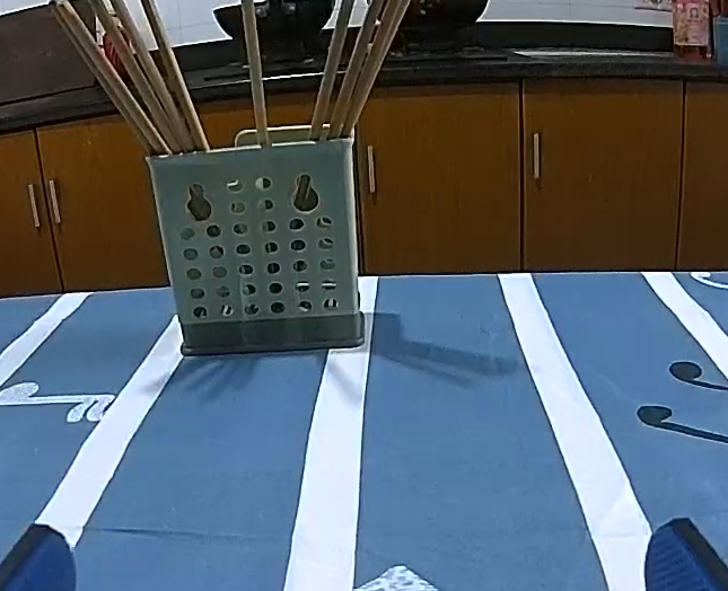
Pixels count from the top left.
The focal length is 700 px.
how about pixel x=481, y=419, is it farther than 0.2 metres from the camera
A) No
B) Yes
B
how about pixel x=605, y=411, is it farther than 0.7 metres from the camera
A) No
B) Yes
A
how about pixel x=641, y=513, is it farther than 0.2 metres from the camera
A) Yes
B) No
A
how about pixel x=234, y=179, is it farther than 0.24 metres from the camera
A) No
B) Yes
B
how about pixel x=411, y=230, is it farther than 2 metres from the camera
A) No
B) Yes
A
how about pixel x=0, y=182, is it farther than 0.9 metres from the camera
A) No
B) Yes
B
